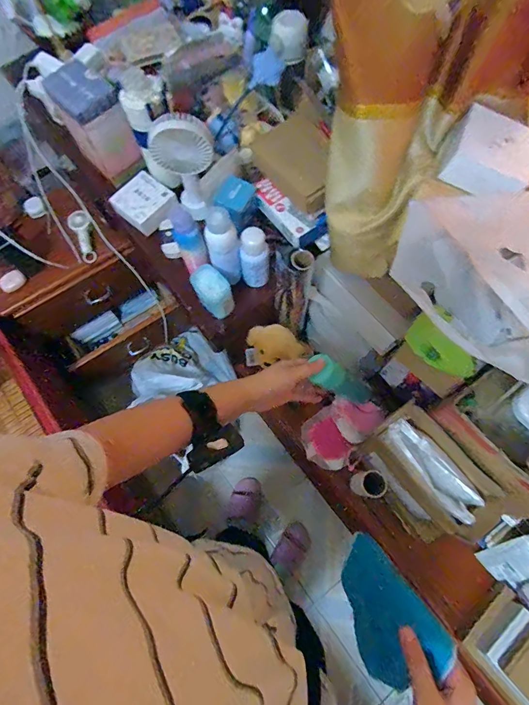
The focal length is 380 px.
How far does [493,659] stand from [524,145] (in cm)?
77.3

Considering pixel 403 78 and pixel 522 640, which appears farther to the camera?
pixel 522 640

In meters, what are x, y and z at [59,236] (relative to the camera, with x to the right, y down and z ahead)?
(-0.602, -0.343, 1.121)

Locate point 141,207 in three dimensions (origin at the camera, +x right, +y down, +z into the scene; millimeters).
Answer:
(-239, -282, 743)

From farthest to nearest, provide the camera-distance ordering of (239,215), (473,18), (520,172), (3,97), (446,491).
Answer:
1. (3,97)
2. (239,215)
3. (446,491)
4. (520,172)
5. (473,18)

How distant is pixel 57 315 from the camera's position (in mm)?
1114

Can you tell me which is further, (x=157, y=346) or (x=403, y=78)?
(x=157, y=346)

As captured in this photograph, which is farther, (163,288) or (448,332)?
(163,288)

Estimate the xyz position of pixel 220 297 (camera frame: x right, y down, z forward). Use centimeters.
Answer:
(-7.6, -9.5, 65.8)

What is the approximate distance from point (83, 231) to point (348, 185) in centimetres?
79.9

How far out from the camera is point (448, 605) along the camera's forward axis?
714 millimetres

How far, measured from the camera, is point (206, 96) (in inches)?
28.62

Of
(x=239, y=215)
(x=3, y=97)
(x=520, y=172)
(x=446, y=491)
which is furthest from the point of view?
(x=3, y=97)

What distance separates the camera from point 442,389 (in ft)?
2.193

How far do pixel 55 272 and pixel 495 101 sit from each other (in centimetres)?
101.1

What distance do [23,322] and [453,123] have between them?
107.5 centimetres

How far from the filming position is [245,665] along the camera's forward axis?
29.7 cm

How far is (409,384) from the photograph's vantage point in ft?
2.322

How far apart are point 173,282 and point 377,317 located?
770 millimetres

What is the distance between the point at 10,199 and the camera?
1044 mm

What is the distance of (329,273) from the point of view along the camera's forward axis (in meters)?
0.674

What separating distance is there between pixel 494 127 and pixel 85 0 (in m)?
0.940

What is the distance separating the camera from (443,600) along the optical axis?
0.723 meters
